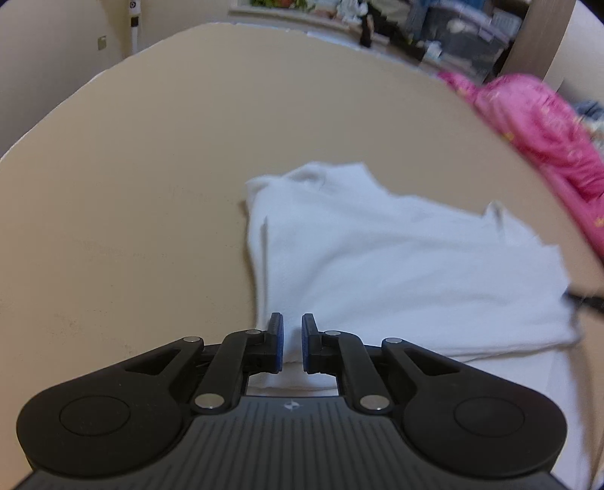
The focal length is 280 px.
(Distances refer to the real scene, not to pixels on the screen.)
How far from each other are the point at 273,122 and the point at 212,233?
0.233 meters

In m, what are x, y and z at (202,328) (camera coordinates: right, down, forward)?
(-0.069, 0.057, 0.188)

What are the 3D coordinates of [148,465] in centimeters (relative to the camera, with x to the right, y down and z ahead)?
(-2.8, 4.1, 3.6)

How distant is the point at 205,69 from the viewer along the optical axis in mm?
501

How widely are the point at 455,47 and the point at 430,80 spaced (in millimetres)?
944

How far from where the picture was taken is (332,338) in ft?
0.349

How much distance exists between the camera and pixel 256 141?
1.136ft

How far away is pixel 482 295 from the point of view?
0.234 m

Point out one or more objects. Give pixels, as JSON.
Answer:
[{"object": "pink bedding", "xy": [547, 124]}]

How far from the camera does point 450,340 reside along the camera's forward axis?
0.195m

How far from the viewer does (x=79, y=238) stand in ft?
0.664

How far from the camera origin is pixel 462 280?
23.9cm

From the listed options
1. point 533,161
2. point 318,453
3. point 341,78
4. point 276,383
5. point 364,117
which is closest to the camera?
point 318,453

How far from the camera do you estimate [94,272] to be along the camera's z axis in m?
0.189

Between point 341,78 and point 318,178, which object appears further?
point 341,78

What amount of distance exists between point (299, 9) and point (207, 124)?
79.51 inches

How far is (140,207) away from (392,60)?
4.425 ft

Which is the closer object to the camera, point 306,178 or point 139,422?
point 139,422
